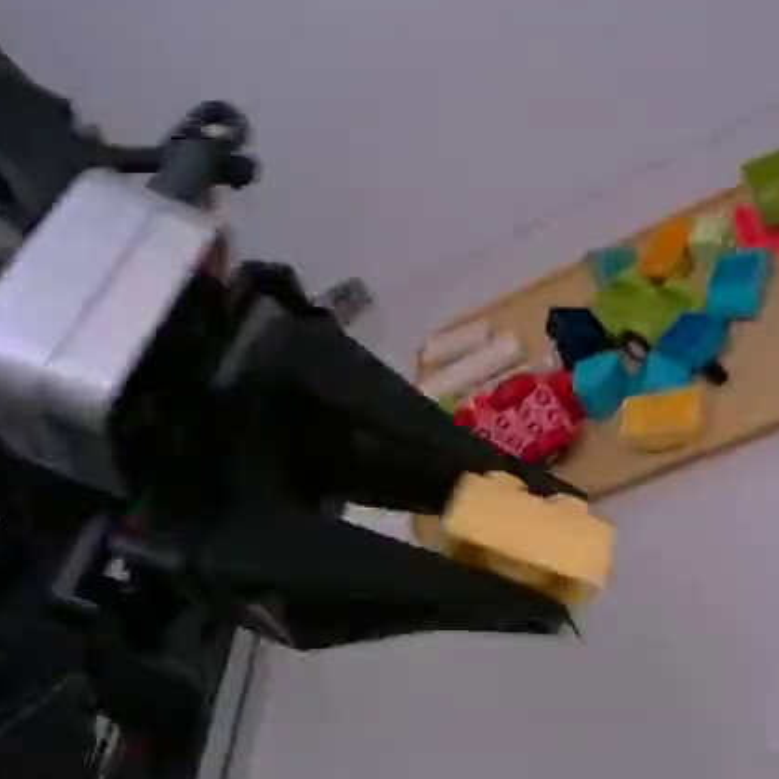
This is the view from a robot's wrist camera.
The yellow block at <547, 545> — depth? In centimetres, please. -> 14.7 centimetres.
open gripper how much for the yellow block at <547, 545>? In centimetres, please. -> 1.8 centimetres.
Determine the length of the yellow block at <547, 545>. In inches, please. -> 1.4 inches.
